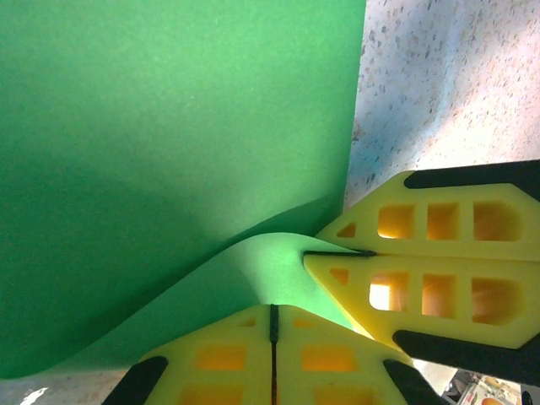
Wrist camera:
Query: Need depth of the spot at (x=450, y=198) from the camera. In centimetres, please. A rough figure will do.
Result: 9 cm
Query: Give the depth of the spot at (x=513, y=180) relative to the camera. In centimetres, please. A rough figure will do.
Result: 8 cm
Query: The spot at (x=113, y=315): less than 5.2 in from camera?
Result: yes
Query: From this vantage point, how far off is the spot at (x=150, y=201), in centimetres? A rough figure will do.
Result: 6 cm
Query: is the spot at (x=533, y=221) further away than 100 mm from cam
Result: no
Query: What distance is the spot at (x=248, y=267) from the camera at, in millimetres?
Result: 86 mm
